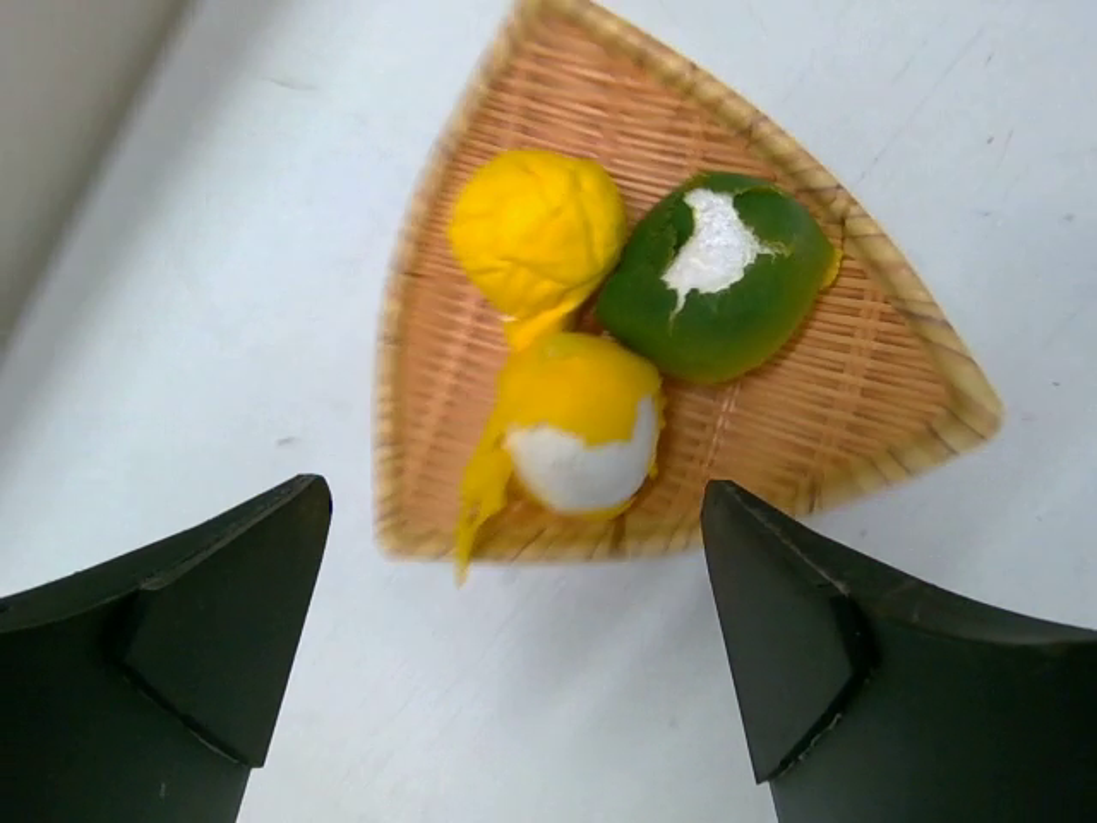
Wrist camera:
The physical width of the green round fruit near (720, 285) comes out to 6.4 centimetres.
The true width of the yellow fruit near (535, 228) is 6.0 centimetres.
Between the woven orange-tan fruit bowl and the green round fruit near (720, 285), the one more in the foreground is the green round fruit.
From the viewpoint of this photo, the yellow-and-white peeled fruit near (581, 429) is 21.6 centimetres away.
The segment joining the green round fruit near (720, 285) and the yellow fruit near (535, 228) has a length of 6.3 centimetres.
Relative to the camera, the yellow fruit near (535, 228) sits at a depth of 22.3 centimetres.
